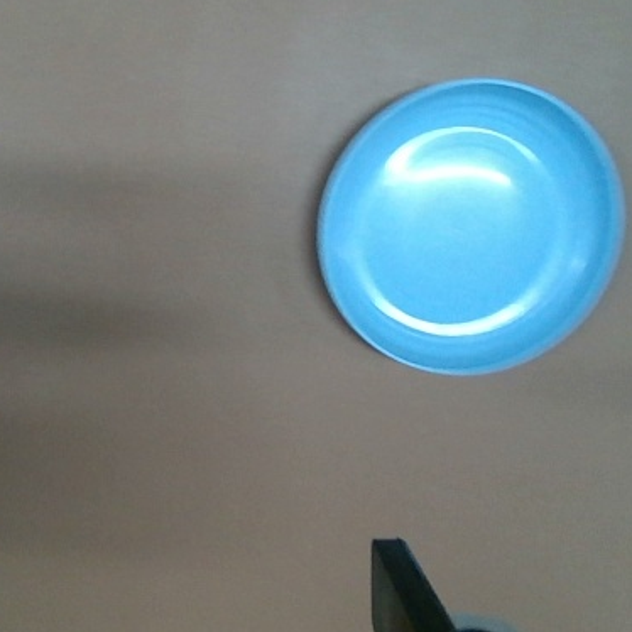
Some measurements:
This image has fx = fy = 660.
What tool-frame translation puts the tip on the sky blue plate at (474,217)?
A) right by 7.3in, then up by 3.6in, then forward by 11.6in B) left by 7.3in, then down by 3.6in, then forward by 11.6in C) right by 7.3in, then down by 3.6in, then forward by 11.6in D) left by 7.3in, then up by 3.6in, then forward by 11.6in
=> A
